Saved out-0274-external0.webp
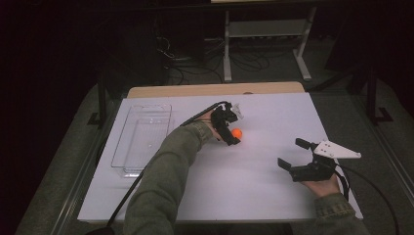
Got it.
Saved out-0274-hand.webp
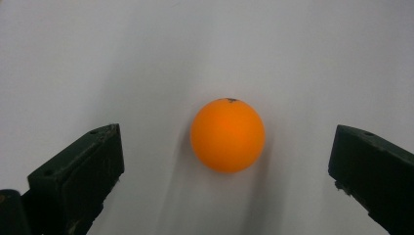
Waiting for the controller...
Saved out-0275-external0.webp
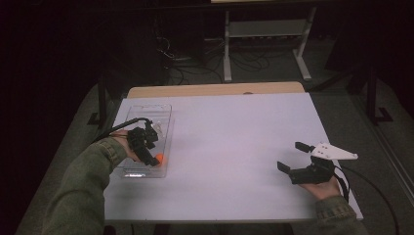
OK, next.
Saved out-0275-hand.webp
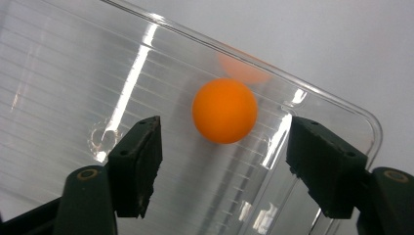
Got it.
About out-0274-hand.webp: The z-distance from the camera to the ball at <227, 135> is 0.10 m.
